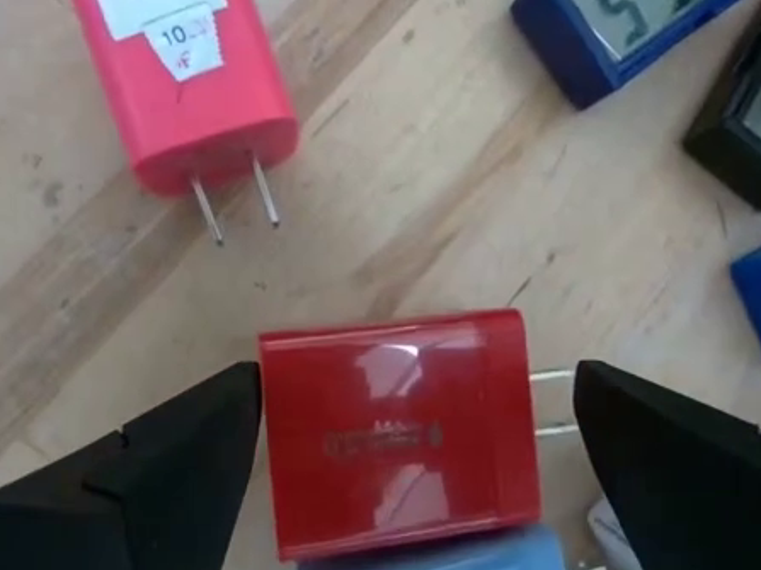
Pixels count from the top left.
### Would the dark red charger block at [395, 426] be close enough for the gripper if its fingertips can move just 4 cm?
Yes

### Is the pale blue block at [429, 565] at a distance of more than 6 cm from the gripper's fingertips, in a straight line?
No

